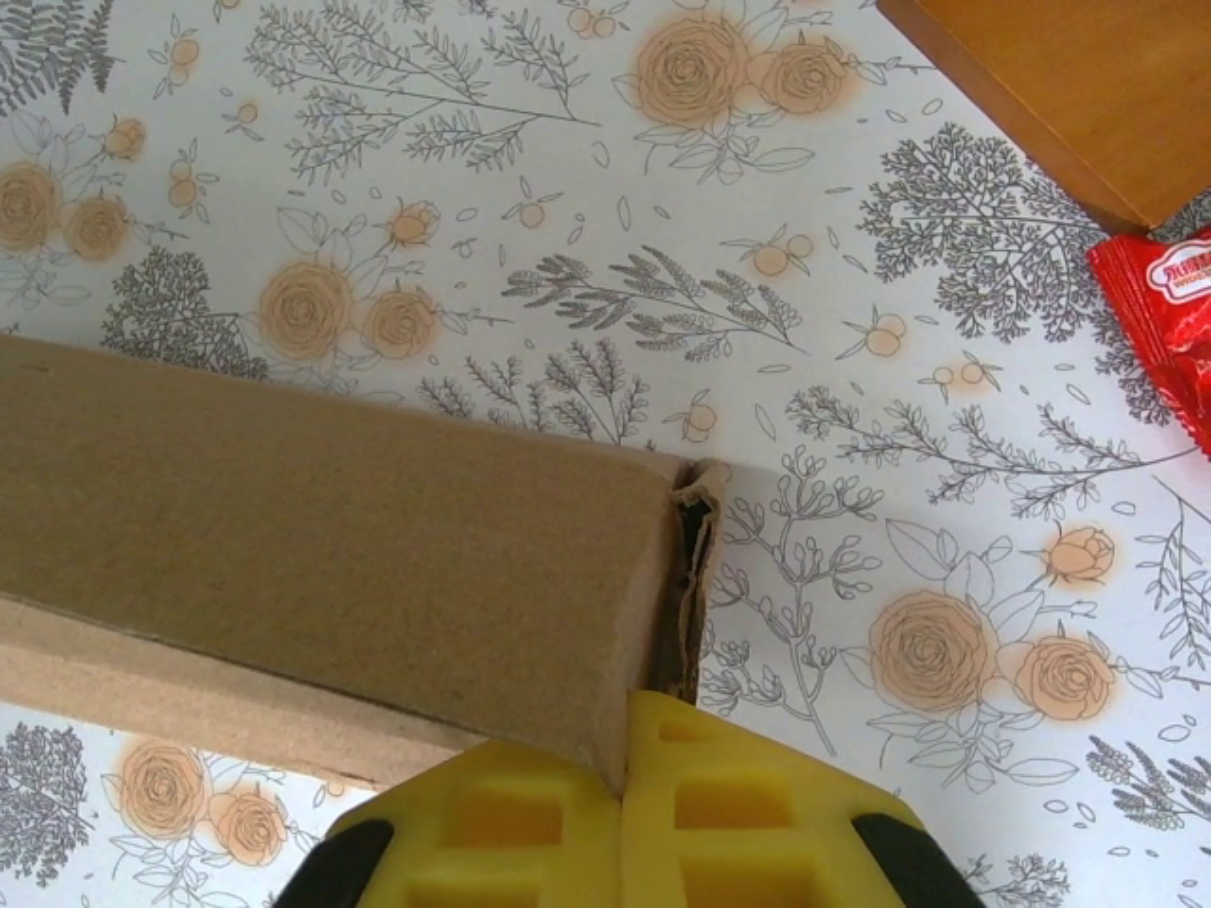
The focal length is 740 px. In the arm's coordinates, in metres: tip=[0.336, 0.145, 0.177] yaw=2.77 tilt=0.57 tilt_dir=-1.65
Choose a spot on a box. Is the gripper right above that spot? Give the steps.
Box: at (1100, 86)
Going straight down, the gripper lands at: (699, 604)
Error right in the image: about 0.131 m
Error up in the image: about 0.160 m
Image right, in the arm's axes = (cos(yaw), sin(yaw)) = (cos(2.77), sin(2.77)) = (-0.932, 0.363)
Image up, in the arm's axes = (-sin(yaw), cos(yaw)) = (-0.363, -0.932)
Move = error right * image right + error up * image up = 0.131 * (-0.932, 0.363) + 0.160 * (-0.363, -0.932) = (-0.180, -0.102) m
Goal = tip + move = (0.336, 0.145) + (-0.180, -0.102) = (0.156, 0.043) m
Distance to move = sqrt((-0.180)^2 + (-0.102)^2) = 0.207 m
Lined up (within 0.02 m)? 0.207 >= 0.02, so no
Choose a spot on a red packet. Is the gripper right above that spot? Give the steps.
Red packet: at (1155, 282)
Going straight down, the gripper lands at: (699, 604)
Error right in the image: about 0.142 m
Error up in the image: about 0.097 m
Image right, in the arm's axes = (cos(yaw), sin(yaw)) = (cos(2.77), sin(2.77)) = (-0.932, 0.363)
Image up, in the arm's axes = (-sin(yaw), cos(yaw)) = (-0.363, -0.932)
Move = error right * image right + error up * image up = 0.142 * (-0.932, 0.363) + 0.097 * (-0.363, -0.932) = (-0.168, -0.039) m
Goal = tip + move = (0.336, 0.145) + (-0.168, -0.039) = (0.168, 0.106) m
Distance to move = sqrt((-0.168)^2 + (-0.039)^2) = 0.172 m
Lined up (within 0.02 m)? 0.172 >= 0.02, so no
